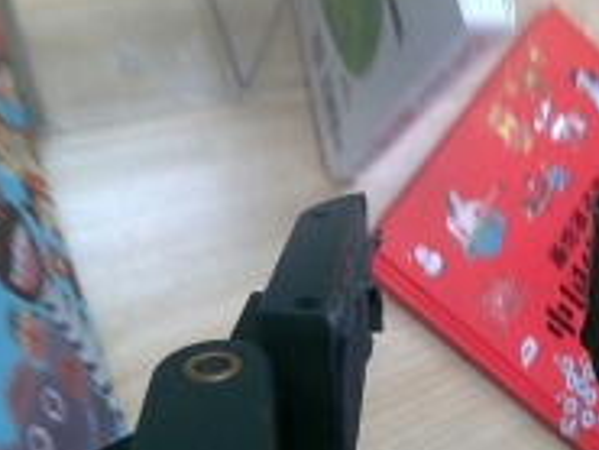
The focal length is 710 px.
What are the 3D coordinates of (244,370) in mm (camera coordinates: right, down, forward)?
(-5, 15, 73)

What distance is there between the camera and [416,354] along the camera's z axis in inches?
11.45

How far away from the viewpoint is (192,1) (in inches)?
11.99

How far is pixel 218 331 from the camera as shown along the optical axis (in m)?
0.274

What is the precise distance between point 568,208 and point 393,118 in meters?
0.130

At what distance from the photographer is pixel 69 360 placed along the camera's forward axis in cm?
23.3

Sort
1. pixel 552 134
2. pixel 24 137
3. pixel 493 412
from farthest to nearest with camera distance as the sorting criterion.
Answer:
pixel 552 134
pixel 493 412
pixel 24 137

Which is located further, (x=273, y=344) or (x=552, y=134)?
(x=552, y=134)

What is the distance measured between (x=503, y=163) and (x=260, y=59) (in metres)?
0.116

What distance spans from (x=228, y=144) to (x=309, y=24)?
2.36 inches

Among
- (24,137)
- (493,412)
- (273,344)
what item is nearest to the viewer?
(273,344)

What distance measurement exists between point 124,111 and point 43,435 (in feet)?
0.435

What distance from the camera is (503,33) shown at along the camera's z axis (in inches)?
7.14

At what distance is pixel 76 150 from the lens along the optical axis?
0.278 m

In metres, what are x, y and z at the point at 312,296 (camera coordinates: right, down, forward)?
(0.002, 0.008, 0.080)

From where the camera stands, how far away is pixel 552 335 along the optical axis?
11.70 inches

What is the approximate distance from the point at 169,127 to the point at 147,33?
0.040m

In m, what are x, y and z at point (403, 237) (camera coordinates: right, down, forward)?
(0.044, 0.005, 0.291)

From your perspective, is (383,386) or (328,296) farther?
(383,386)

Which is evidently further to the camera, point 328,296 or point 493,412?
point 493,412

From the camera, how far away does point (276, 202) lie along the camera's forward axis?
0.960 ft

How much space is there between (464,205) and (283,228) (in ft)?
0.261

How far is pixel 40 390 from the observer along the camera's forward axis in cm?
20.7
